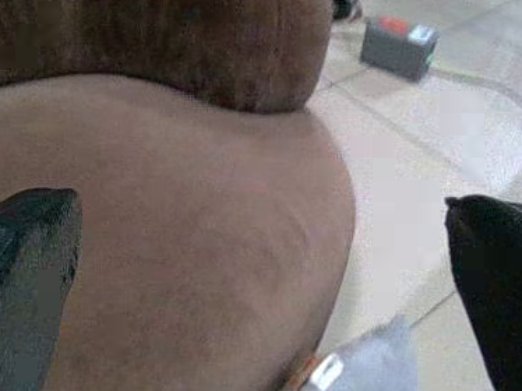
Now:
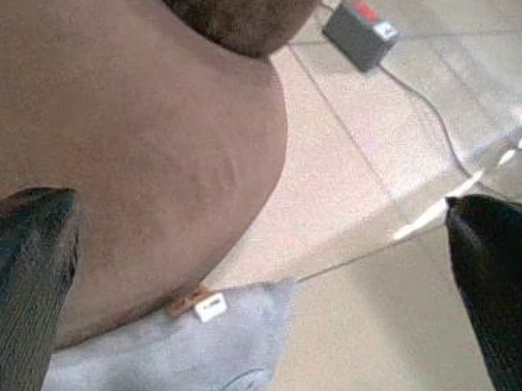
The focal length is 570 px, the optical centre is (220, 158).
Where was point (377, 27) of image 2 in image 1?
[411, 34]
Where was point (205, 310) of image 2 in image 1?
[322, 377]
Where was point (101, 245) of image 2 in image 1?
[194, 345]
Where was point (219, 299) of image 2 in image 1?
[333, 361]
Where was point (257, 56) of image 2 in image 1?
[293, 109]
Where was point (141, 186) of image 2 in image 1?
[215, 274]
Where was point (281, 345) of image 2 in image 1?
[417, 388]
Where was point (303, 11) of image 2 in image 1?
[316, 52]
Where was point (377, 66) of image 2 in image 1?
[429, 70]
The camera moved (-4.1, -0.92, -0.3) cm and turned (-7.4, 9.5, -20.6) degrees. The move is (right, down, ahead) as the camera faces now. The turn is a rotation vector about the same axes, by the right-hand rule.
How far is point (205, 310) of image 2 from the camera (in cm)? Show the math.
Same point in image 1: (322, 377)
Lens distortion: small
With the camera's turn undone = (322, 377) rotated by (7.4, -9.5, 20.6) degrees = (159, 301)
Disparity in x = 159 - 205 = -46 px
Pixels from centre = 159 - 220 = -61 px
Depth = (focal length · move right - pixels from centre · move ahead) / disparity = (570 · (-4.1) - (-61) · (-0.3)) / (-46) = (-2337 - 18.3) / (-46) = -2355.3 / (-46) = 51.2 cm
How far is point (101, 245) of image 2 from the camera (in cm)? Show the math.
Same point in image 1: (194, 345)
Lens distortion: small
With the camera's turn undone = (194, 345) rotated by (7.4, -9.5, 20.6) degrees = (50, 234)
Disparity in x = 50 - 101 = -51 px
Pixels from centre = 50 - 220 = -170 px
Depth = (focal length · move right - pixels from centre · move ahead) / disparity = (570 · (-4.1) - (-170) · (-0.3)) / (-51) = (-2337 - 51) / (-51) = -2388 / (-51) = 46.8 cm
